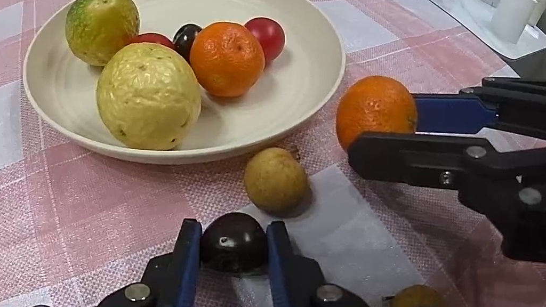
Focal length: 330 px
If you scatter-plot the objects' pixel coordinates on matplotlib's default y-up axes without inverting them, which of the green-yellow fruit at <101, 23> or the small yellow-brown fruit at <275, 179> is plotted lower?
The green-yellow fruit

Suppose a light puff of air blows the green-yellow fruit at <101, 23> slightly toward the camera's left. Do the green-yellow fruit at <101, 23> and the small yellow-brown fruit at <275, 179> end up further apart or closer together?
Further apart

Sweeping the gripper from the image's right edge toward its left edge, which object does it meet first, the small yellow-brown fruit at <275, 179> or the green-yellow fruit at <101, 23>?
The small yellow-brown fruit

